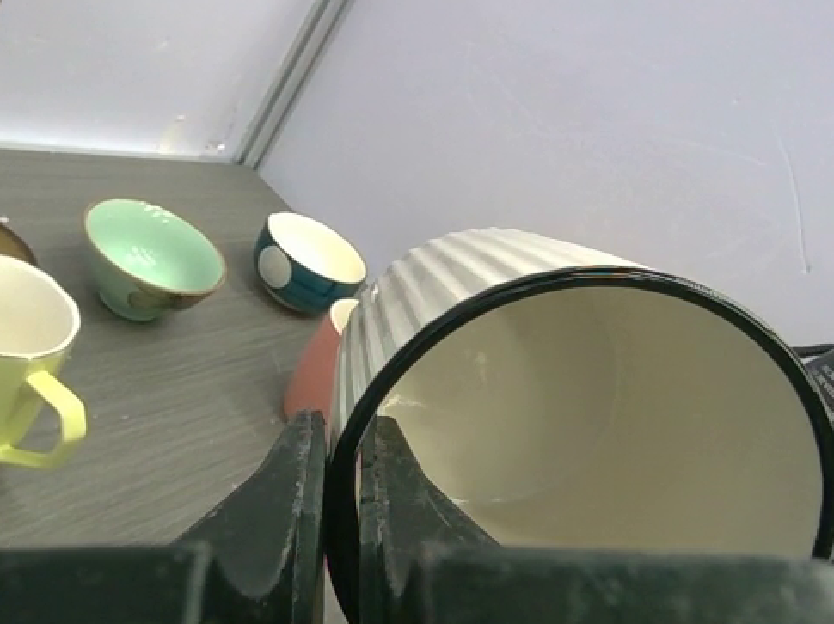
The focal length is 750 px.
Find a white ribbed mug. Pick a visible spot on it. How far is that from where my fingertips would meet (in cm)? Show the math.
Where the fingertips would meet: pixel (339, 437), depth ≈ 14.9 cm
White ribbed mug: pixel (602, 404), depth ≈ 18.0 cm
Forward = object depth − fingertip depth = 18.0 − 14.9 = 3.1 cm
Right of the fingertips ≈ 6.3 cm
Down from the fingertips ≈ -0.4 cm
Total distance = √(forward² + right² + down²) = √(3.1² + 6.3² + (-0.4)²) = 7.0 cm
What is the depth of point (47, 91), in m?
0.722
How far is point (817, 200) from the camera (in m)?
0.648
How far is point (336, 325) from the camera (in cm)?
56.5
